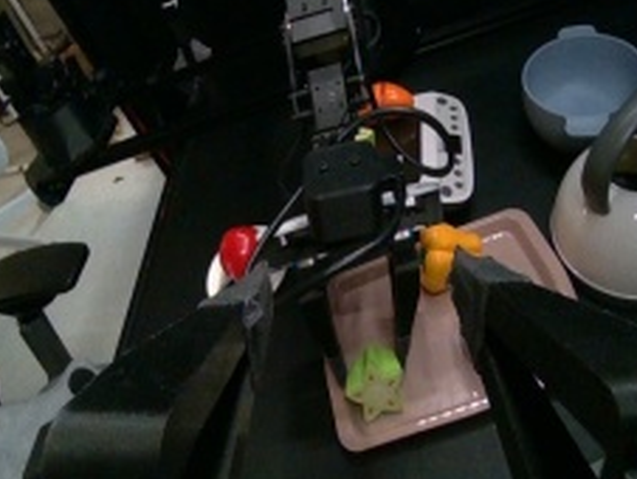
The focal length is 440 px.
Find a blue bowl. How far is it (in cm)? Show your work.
Location: (584, 77)
Endpoints: (532, 126), (618, 41)
Span in the image = sqrt((618 - 532)^2 + (126 - 41)^2) = 121 px
Actual span: about 14.4 cm
Depth = focal length * actual span / span in the image = 440 * 14.4 / 121 = 52.4 cm
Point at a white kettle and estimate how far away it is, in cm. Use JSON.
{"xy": [635, 190], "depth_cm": 40.7}
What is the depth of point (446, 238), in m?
0.428
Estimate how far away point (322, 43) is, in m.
0.361
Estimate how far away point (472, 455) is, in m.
0.359
